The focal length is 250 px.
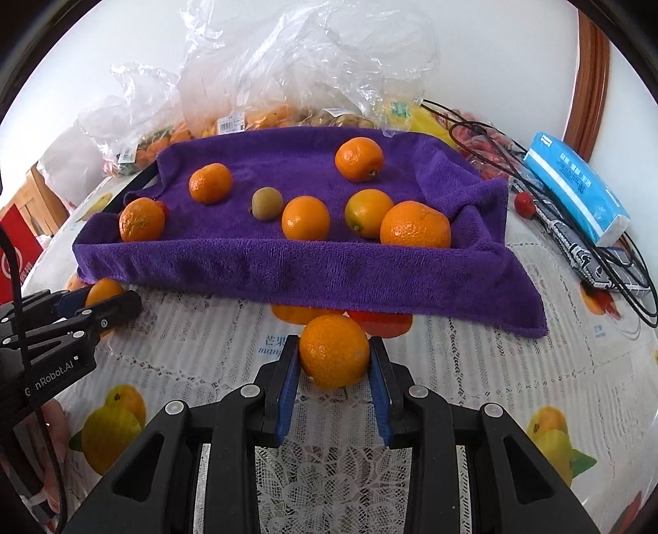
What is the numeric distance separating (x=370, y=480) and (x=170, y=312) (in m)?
0.149

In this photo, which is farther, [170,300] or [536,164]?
[536,164]

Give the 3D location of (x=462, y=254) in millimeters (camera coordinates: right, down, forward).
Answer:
(65, -12, 115)

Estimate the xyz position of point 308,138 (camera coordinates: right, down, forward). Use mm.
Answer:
(-29, -160, 255)

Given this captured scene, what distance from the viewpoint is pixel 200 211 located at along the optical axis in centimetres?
20.0

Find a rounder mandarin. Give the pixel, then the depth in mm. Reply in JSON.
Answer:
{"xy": [334, 356], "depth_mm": 97}

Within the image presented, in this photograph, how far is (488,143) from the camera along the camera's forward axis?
0.243 metres

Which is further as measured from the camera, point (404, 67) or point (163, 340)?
point (404, 67)

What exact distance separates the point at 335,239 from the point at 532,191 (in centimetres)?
23.1

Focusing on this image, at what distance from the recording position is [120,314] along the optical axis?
116 mm

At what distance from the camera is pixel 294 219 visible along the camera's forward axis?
151mm

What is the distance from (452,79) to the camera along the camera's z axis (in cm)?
30.4

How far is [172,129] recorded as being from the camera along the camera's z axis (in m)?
0.310

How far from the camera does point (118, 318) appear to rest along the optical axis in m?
0.114

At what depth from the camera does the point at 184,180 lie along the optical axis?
0.803 ft

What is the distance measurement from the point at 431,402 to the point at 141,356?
15.7cm

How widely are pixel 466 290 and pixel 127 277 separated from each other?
0.715 ft

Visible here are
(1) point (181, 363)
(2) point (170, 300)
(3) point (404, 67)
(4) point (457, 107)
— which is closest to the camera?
(1) point (181, 363)

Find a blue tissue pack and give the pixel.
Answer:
(576, 189)
